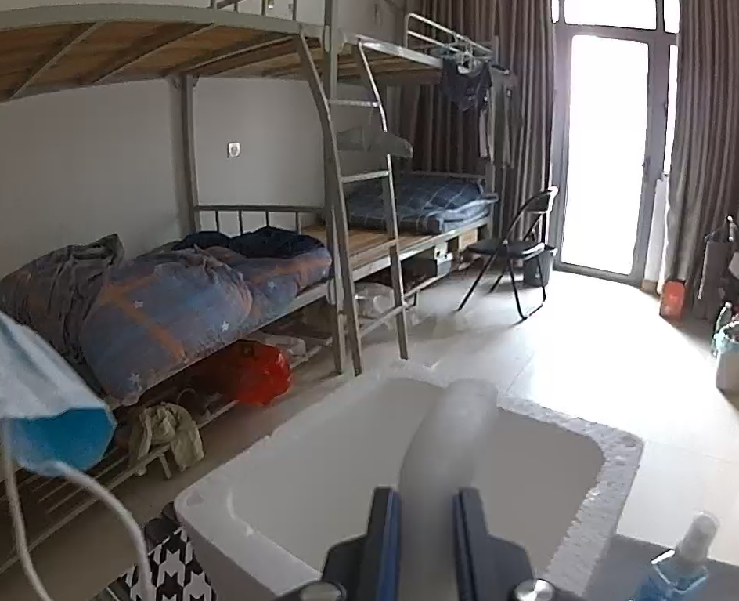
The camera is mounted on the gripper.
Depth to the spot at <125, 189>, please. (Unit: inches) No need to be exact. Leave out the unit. 85
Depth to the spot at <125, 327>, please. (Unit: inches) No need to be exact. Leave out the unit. 45
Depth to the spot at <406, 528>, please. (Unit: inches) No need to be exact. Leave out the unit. 4
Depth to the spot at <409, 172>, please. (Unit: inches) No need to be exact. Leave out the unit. 153
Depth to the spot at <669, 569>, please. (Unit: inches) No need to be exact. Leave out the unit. 8
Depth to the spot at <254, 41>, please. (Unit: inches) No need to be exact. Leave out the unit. 67
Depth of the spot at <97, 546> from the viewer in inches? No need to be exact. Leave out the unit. 47
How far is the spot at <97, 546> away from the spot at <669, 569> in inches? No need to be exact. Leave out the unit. 61
